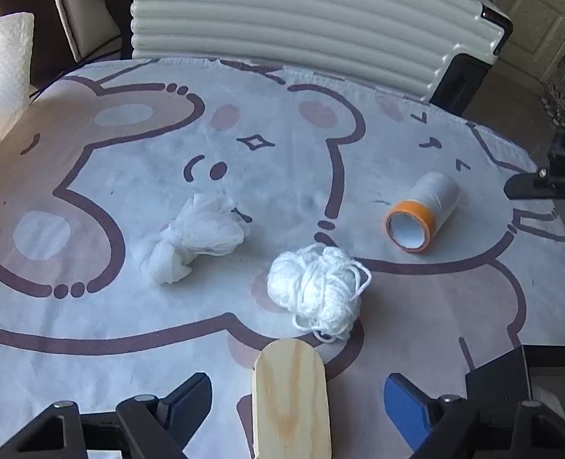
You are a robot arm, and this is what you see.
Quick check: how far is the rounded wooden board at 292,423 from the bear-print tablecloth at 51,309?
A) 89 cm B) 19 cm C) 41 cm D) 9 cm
B)
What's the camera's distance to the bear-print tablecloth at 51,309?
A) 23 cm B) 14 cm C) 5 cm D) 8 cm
A)
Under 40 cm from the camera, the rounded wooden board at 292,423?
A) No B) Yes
B)
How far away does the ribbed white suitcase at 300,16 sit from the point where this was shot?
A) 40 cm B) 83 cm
A)
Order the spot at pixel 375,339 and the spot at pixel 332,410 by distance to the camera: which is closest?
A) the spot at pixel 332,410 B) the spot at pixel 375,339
A)
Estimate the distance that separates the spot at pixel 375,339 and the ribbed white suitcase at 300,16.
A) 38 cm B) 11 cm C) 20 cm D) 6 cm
A)
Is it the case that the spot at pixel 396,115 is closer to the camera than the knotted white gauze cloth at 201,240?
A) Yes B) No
B)
